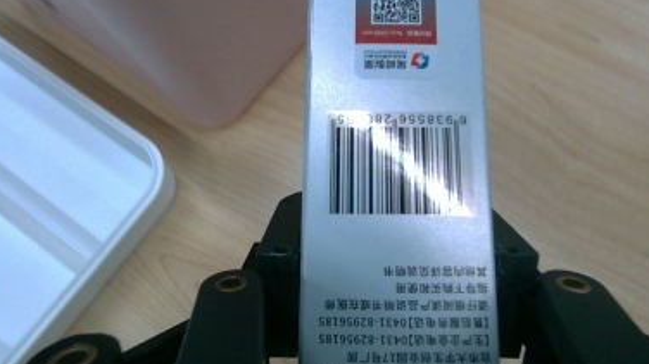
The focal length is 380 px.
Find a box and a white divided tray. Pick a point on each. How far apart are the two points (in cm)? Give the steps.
Box: at (401, 337), depth ≈ 6.9 cm
White divided tray: at (78, 176), depth ≈ 23.6 cm
Difference in the image plane ≈ 18.4 cm
Depth difference = 23.6 − 6.9 = 16.7 cm
Straight-line distance = √(difference in the image plane² + depth difference²) = √(18.4² + 16.7²) = 24.8 cm
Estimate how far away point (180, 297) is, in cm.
21.6
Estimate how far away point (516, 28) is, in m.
0.26
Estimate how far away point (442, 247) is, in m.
0.07
